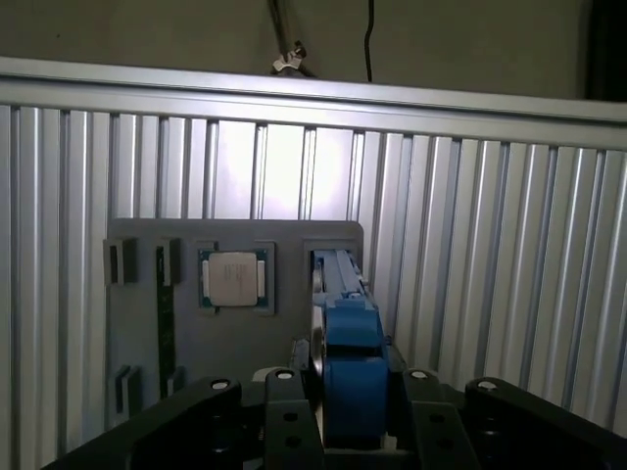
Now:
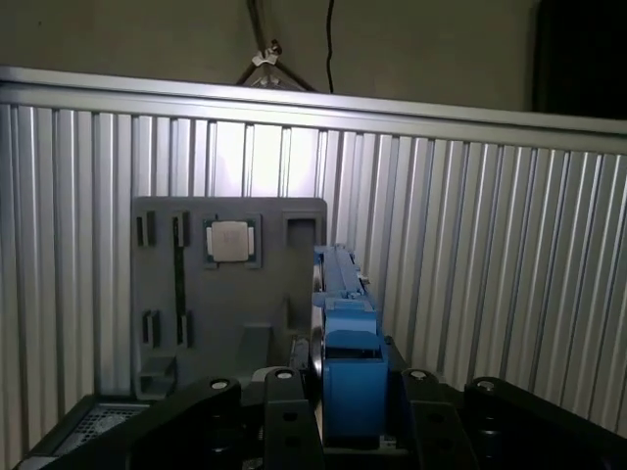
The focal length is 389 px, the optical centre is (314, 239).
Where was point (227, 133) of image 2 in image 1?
[233, 136]
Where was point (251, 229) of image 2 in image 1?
[261, 263]
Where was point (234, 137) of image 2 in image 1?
[242, 141]
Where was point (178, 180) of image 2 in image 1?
[169, 198]
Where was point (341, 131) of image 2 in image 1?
[382, 133]
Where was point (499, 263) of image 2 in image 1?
[597, 310]
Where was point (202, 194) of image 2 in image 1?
[199, 215]
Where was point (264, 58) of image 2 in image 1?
[286, 62]
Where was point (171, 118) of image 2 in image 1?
[161, 117]
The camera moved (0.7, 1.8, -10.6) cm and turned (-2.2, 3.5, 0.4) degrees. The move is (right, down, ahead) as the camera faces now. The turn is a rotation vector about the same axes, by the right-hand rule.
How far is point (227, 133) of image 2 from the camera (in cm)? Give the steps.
Same point in image 1: (233, 136)
Lens distortion: small
With the camera's turn undone = (233, 136) rotated by (2.2, -3.5, -0.4) degrees = (206, 119)
Shift in x = 206 − 227 = -21 px
Pixels from centre = 206 − 314 = -108 px
Depth = (focal length × move right − pixels from centre × move ahead) / shift = (389 × 0.7 − (-108) × (-10.6)) / (-21) = (272.3 − 1144.8) / (-21) = -872.5 / (-21) = 41.5 cm
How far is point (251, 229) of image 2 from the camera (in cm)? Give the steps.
Same point in image 1: (261, 263)
Lens distortion: small
With the camera's turn undone = (261, 263) rotated by (2.2, -3.5, -0.4) degrees = (237, 249)
Shift in y = 249 − 229 = 20 px
Pixels from centre = 249 − 239 = 10 px
Depth = (focal length × move down − pixels from centre × move ahead) / shift = (389 × 1.8 − 10 × (-10.6)) / 20 = (700.2 − (-106)) / 20 = 806.2 / 20 = 40.3 cm
